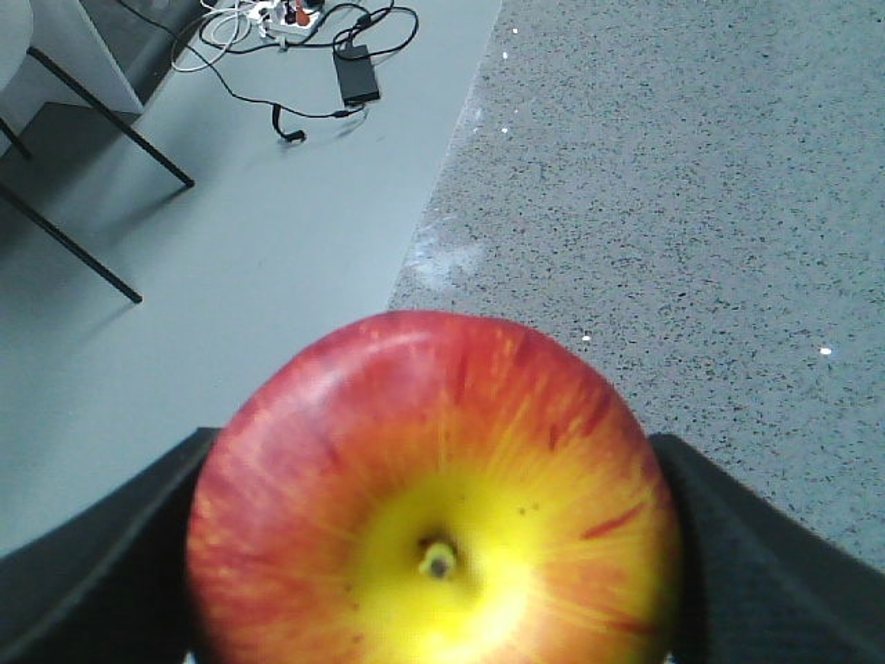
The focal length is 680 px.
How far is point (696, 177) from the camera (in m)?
0.49
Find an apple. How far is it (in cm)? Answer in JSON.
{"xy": [437, 491], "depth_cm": 9.1}
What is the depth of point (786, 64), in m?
0.54
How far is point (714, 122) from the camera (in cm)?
51.4
